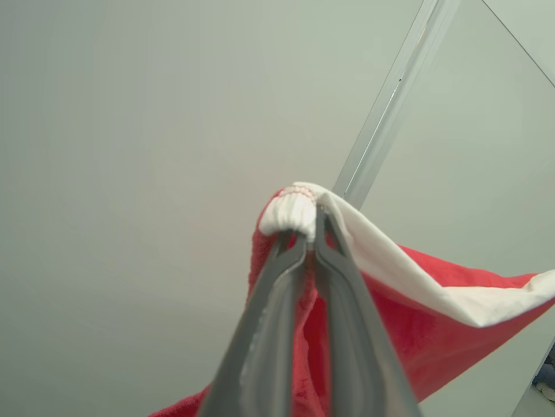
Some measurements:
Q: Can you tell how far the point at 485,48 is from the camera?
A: roughly 0.594 metres
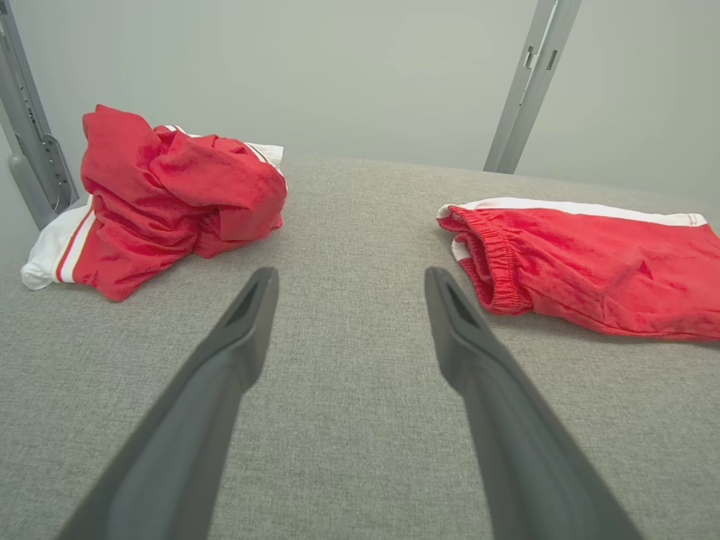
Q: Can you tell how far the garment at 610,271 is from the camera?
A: roughly 0.264 metres
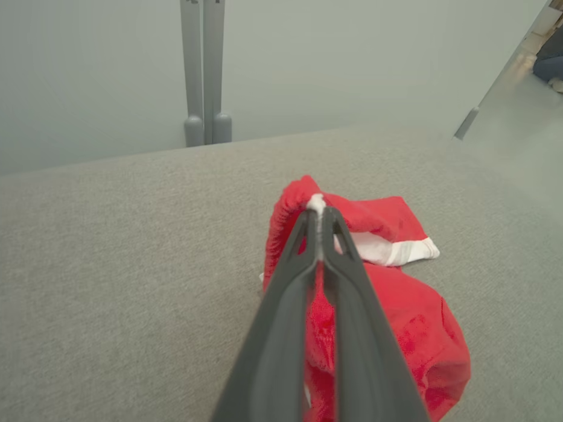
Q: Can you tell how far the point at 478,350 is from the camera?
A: roughly 0.274 metres
